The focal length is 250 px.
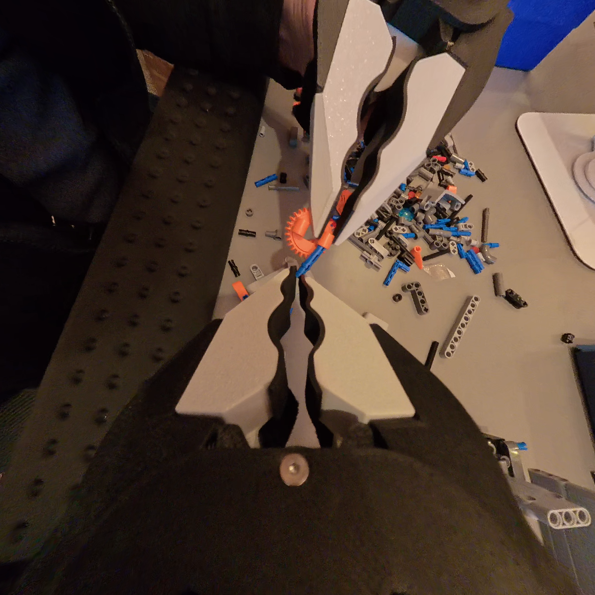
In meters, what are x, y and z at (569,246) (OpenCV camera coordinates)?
(0.302, -0.056, 0.277)

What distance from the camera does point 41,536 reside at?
14.3 cm

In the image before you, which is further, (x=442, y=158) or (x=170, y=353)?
(x=442, y=158)

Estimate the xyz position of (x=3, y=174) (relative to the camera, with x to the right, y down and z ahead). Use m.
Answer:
(-0.184, -0.077, 0.156)

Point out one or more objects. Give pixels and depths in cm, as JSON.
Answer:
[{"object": "orange gear", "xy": [297, 236], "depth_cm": 14.0}, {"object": "black studded mat", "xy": [160, 257], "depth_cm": 19.9}, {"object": "blue pin", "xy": [310, 258], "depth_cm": 14.2}]

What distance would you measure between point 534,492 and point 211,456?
0.627 ft

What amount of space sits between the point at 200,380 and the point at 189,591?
42mm

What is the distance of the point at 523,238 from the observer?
0.27m

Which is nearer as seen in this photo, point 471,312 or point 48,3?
point 48,3

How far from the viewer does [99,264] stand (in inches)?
7.59

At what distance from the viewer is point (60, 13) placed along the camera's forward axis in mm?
159

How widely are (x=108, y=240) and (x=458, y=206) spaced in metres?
0.33

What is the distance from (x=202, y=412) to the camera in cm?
6.4

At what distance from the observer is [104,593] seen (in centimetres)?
3.6

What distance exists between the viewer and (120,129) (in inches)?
8.84

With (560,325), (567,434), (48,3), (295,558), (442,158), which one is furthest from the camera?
(442,158)

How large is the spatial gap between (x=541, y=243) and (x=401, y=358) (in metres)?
0.32

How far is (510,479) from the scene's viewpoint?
15.7cm
